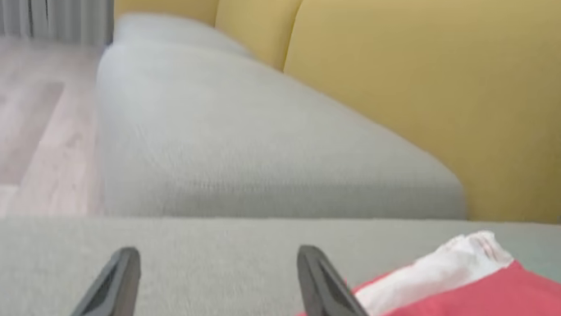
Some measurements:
Operator: Give the depth of the surface at <56, 57> relative to the camera. Roughly is fine. Tell me briefly.
Robot: Approximately 101in.
Operator: Give the depth of the surface at <248, 190> relative to the camera. Roughly is fine. Tell me briefly.
Robot: Approximately 21in.
Operator: Give the depth of the surface at <193, 128> relative to the camera. Roughly is fine. Tell me briefly.
Robot: Approximately 24in.
Operator: Give the depth of the surface at <271, 132> relative to the camera. Roughly is fine. Tell me briefly.
Robot: Approximately 26in.
Operator: Give the depth of the surface at <393, 139> relative to the camera. Roughly is fine. Tell me briefly.
Robot: Approximately 32in.
Operator: Give the depth of the surface at <125, 112> relative to the camera. Roughly is fine. Tell me briefly.
Robot: Approximately 29in.
Operator: what is distance of the surface at <473, 169> to the camera
Roughly is fine. Answer in a sentence.
Robot: The surface at <473, 169> sits about 31in away.
